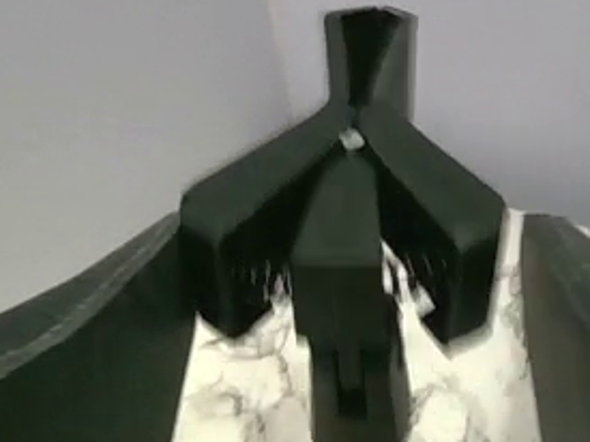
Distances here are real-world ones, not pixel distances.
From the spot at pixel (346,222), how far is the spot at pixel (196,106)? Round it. 18 inches
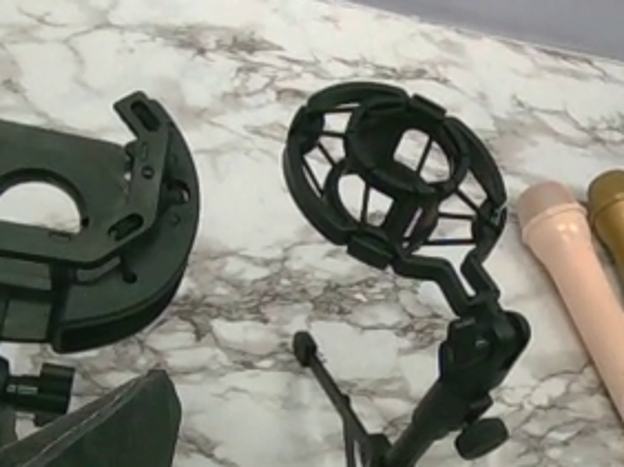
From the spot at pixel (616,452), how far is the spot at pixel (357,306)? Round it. 8 inches
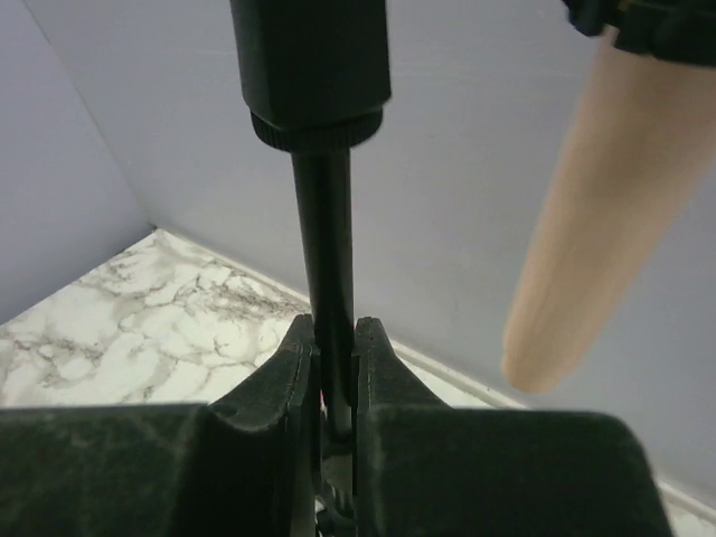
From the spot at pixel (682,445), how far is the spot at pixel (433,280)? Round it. 7 inches
